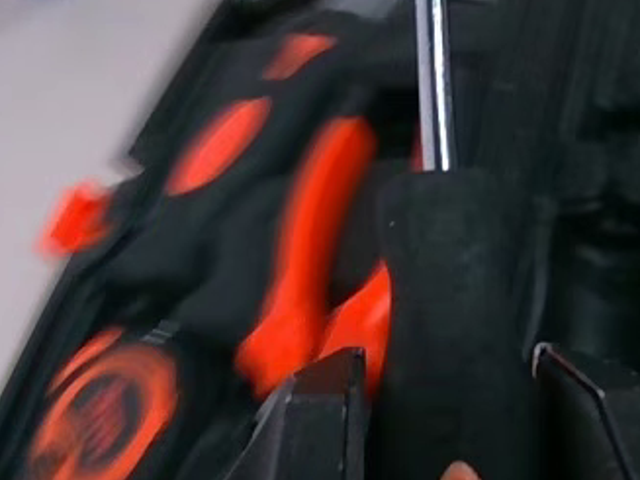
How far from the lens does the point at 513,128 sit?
18.2cm

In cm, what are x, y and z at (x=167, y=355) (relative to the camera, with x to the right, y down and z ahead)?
(-3.9, 3.0, 20.0)

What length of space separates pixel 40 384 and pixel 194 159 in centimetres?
7.9

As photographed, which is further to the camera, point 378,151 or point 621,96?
point 378,151

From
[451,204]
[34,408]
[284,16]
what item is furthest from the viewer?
[284,16]

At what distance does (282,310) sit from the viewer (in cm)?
18.9

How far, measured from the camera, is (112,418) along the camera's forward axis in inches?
7.78

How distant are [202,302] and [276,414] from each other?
0.14 metres

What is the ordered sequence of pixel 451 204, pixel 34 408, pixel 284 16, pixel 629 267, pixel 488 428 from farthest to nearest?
1. pixel 284 16
2. pixel 34 408
3. pixel 629 267
4. pixel 451 204
5. pixel 488 428

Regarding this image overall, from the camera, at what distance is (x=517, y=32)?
205 millimetres

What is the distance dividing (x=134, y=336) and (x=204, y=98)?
90 mm

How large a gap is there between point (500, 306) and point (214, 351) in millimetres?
122

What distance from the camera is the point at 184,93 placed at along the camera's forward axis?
0.27 metres

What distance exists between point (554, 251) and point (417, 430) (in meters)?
0.09

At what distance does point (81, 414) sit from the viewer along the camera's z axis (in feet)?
0.67

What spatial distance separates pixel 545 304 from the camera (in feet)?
0.51

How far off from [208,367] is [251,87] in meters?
0.10

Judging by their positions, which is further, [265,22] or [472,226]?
[265,22]

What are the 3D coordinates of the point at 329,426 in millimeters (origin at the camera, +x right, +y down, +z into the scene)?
(1, 17, 71)

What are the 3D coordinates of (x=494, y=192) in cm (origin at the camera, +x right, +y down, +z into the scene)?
(2.3, -0.6, 10.4)

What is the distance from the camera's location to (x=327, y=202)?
20.7cm

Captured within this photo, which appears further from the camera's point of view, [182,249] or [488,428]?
[182,249]

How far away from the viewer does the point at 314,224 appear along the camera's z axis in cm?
20.2
